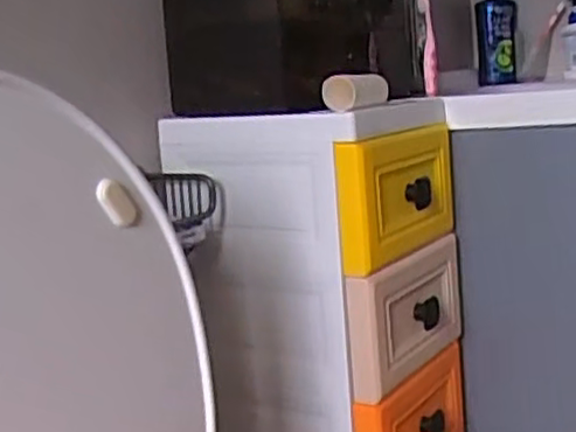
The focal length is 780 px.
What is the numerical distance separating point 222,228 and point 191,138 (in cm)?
11.5

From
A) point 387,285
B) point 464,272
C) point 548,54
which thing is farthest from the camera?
point 548,54

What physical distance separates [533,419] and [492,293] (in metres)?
0.19

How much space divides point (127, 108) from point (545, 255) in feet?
1.92

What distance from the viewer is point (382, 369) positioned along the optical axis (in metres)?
0.90

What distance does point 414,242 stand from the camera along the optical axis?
0.93m

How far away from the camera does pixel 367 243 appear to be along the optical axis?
871 mm

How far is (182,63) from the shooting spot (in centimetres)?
98.1

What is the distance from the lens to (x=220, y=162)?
929 millimetres

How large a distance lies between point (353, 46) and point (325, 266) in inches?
14.11

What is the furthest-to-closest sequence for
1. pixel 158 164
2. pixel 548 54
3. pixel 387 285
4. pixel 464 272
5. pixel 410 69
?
pixel 548 54 > pixel 410 69 > pixel 464 272 > pixel 158 164 > pixel 387 285

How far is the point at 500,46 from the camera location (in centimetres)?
167.6

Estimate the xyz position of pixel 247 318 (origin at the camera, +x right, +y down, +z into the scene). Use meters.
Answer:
(-0.048, 0.123, 0.952)

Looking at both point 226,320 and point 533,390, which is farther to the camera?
point 533,390

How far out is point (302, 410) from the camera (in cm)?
96.0

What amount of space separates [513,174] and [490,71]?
2.521 ft

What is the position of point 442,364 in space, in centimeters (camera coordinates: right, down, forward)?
(20.1, 19.4, 101.1)

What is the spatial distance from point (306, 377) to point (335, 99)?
332 millimetres

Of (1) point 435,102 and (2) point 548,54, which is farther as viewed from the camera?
(2) point 548,54

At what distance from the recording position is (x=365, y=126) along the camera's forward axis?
2.785ft

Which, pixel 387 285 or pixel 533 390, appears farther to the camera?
pixel 533 390

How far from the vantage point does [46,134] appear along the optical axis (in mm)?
562

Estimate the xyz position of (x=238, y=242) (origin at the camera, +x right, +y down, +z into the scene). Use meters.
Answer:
(-0.057, 0.030, 0.924)
